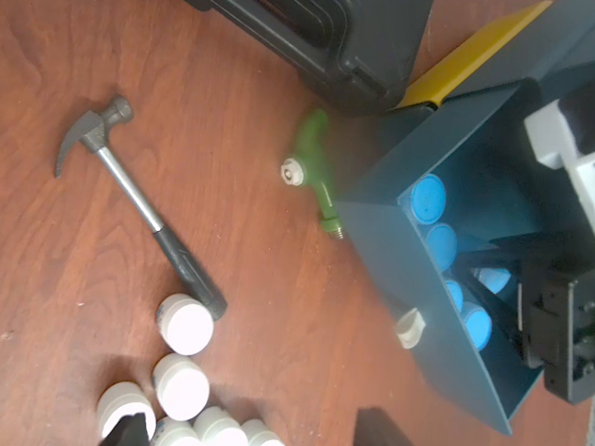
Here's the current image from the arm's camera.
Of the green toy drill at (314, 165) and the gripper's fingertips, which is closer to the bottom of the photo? the gripper's fingertips
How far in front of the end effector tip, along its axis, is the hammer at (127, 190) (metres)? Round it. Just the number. 0.19
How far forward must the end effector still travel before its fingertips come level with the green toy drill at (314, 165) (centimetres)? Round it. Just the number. 25
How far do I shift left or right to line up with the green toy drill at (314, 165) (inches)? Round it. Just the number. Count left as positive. -2
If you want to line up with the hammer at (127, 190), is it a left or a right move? left
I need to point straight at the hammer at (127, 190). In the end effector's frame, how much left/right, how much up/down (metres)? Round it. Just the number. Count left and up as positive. 0.09, -0.03
